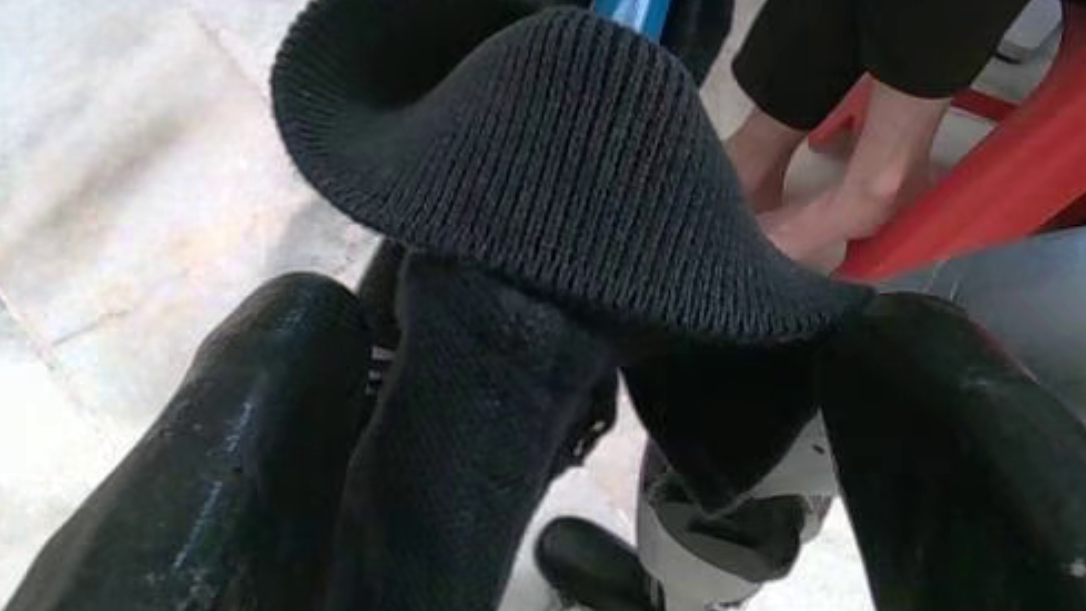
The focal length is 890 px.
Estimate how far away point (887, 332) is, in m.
0.088
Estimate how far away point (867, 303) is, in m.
0.095
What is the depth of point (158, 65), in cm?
91.4
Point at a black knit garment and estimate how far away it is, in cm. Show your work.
Location: (527, 141)
Edges: (529, 289), (627, 29)
Span in pixels = √((627 - 529)² + (289 - 29)²) = 278 px
Real span ≈ 2.7 cm
Depth = focal length × real span / span in pixels = 890 × 2.7 / 278 = 8.6 cm
